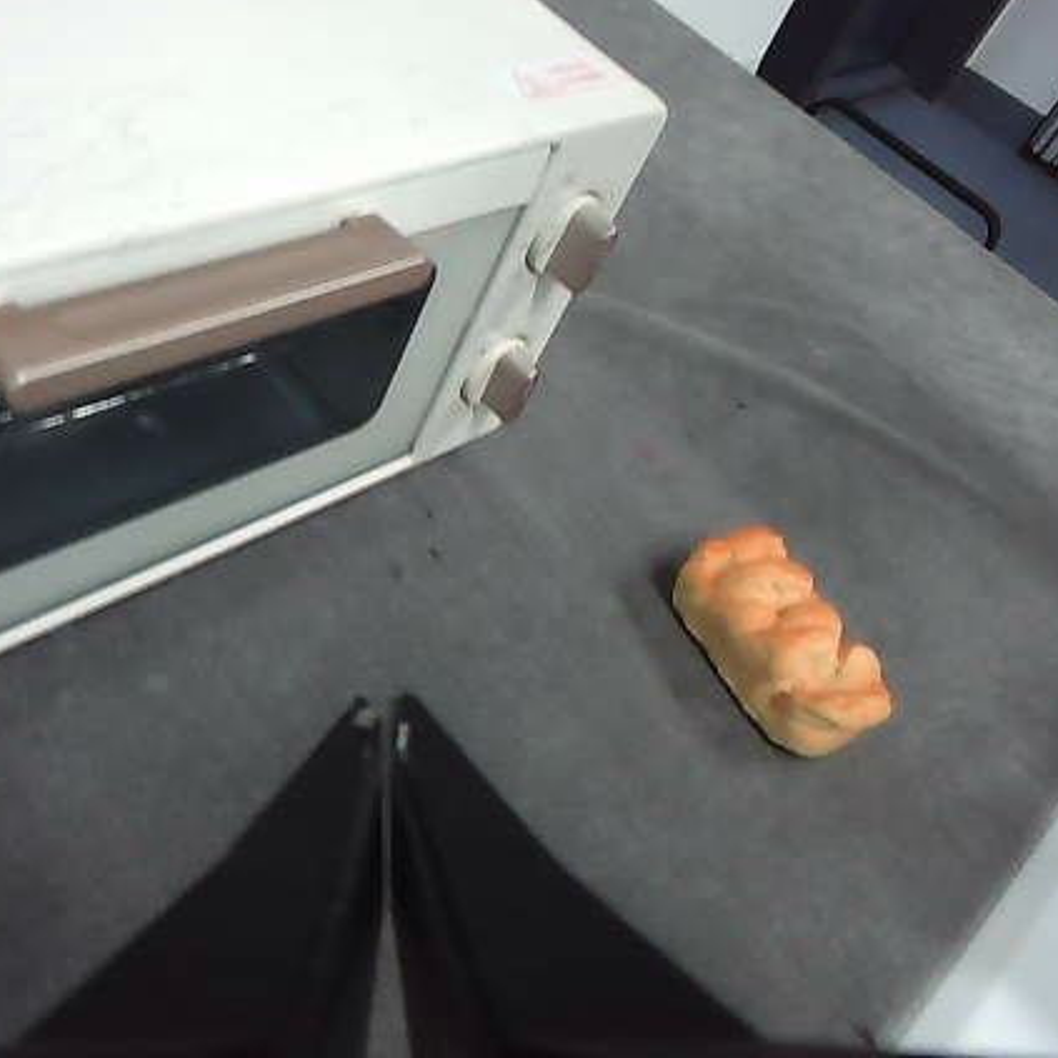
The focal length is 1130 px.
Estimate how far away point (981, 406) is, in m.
0.746
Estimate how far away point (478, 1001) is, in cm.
6.9
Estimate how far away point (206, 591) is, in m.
0.467
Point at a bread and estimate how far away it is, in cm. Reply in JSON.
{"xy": [784, 636], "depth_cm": 49.0}
